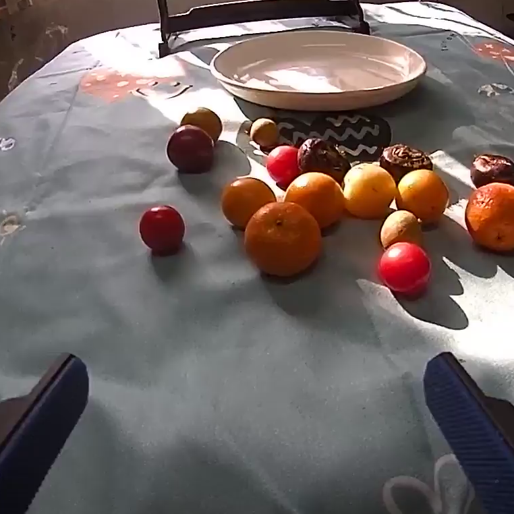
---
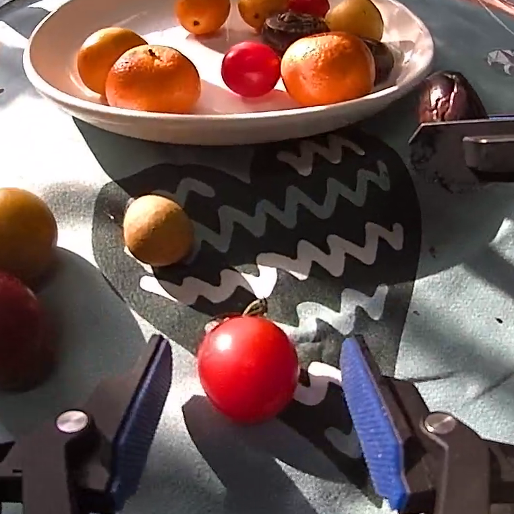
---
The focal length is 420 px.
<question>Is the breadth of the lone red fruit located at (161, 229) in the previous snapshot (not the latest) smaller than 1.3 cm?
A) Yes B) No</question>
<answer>B</answer>
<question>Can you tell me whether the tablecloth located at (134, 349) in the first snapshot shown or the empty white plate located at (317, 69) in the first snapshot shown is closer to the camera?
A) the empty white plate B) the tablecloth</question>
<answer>B</answer>
